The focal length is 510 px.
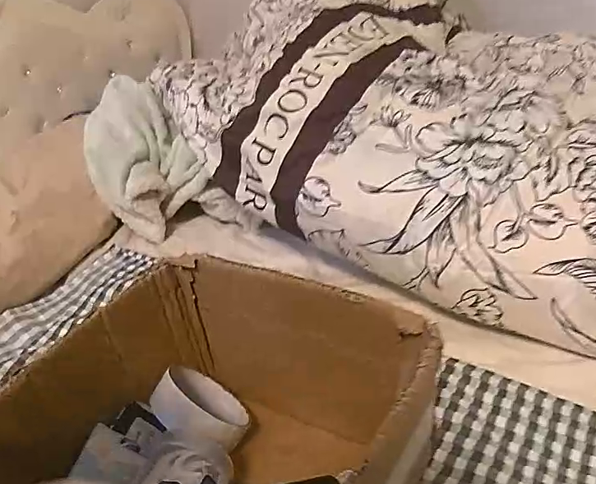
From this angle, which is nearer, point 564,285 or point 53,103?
point 564,285

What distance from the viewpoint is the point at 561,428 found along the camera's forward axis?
37.9 centimetres

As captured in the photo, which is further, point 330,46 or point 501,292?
point 330,46

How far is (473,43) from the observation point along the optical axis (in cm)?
79.2

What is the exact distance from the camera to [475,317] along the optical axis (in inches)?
19.32

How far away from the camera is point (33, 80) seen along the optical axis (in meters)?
1.262

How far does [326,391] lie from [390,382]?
0.063 m

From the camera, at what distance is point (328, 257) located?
66.8 cm

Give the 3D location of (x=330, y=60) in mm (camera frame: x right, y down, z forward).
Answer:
(35, -218, 577)

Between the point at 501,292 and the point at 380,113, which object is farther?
the point at 380,113

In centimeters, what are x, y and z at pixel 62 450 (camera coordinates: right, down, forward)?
(-17.6, 14.2, 31.9)

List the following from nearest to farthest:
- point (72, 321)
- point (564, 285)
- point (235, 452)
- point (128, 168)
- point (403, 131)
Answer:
point (235, 452)
point (564, 285)
point (403, 131)
point (72, 321)
point (128, 168)

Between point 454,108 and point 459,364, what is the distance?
0.899 ft

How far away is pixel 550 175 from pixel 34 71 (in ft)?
4.412

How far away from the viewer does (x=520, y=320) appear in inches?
18.25

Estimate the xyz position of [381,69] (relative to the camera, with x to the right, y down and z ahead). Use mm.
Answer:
(92, -207, 571)

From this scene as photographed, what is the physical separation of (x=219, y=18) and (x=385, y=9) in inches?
42.31

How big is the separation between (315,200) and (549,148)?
25.6 centimetres

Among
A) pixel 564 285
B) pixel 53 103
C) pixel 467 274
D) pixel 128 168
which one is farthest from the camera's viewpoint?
pixel 53 103

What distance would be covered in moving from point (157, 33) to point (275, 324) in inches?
59.27

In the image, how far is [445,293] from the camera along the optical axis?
0.497 meters

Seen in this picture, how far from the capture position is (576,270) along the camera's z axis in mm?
427

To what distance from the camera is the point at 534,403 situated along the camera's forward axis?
40.7 cm
